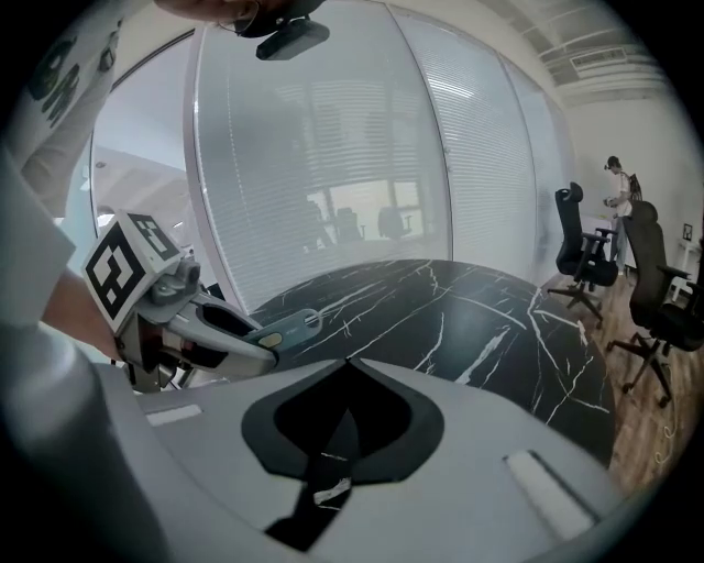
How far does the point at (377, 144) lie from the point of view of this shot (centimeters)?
56.7 cm.
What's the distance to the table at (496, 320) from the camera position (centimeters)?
24.9 cm.
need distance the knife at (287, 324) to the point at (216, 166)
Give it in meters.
0.739 m.
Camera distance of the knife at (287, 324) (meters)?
0.156 m.
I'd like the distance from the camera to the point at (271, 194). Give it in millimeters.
557 mm.
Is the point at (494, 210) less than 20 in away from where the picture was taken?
No.
